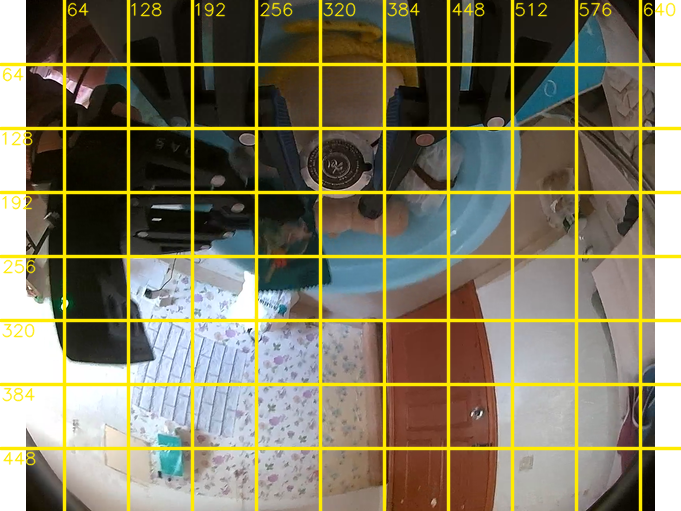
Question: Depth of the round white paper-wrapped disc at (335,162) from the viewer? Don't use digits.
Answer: twelve centimetres

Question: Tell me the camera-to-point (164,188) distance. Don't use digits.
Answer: nine centimetres

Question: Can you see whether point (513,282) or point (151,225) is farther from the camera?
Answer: point (513,282)

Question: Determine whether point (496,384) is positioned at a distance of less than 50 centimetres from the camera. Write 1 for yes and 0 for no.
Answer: 0

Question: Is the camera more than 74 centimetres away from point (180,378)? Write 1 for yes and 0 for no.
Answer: 1

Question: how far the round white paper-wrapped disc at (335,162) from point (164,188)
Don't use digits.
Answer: nine centimetres

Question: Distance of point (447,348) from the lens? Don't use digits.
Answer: one hundred forty-two centimetres

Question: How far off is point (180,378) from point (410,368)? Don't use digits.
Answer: one hundred fifty-five centimetres

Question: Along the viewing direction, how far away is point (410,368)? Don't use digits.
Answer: one hundred fifty-nine centimetres

